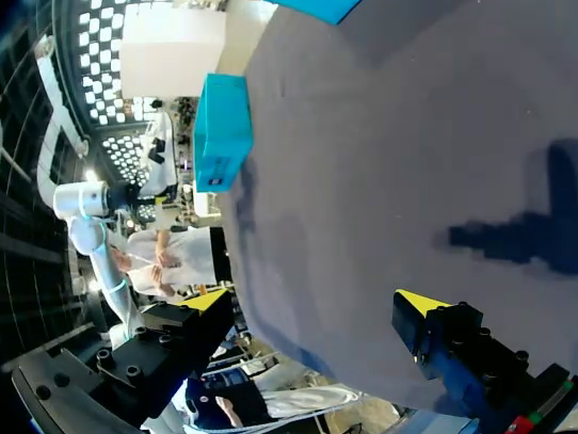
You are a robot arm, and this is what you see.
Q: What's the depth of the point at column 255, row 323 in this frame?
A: Looks like 34 inches.
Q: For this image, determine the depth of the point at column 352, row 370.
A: Approximately 14 inches.
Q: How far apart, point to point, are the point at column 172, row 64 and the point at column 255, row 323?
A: roughly 238 inches
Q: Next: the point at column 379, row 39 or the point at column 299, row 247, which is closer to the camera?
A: That's the point at column 379, row 39.
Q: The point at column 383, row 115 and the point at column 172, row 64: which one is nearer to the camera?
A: That would be the point at column 383, row 115.
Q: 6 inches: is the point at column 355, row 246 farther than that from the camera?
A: yes
